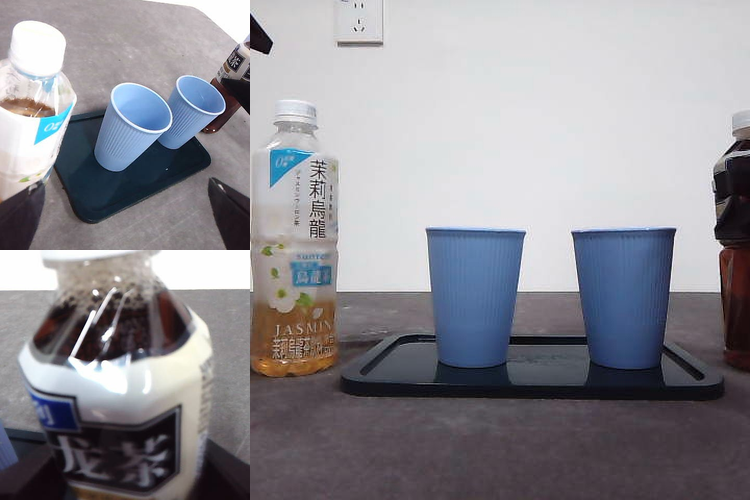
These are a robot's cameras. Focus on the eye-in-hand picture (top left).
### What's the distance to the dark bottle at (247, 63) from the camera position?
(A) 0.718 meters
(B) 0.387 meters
B

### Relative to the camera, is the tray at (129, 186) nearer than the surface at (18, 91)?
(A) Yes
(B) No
B

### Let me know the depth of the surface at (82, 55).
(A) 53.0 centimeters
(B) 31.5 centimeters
A

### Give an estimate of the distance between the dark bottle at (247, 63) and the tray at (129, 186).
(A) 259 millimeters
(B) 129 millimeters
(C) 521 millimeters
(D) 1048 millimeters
A

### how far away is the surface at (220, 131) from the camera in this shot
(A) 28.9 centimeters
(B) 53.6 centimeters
B

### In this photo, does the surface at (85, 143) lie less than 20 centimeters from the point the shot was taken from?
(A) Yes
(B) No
B

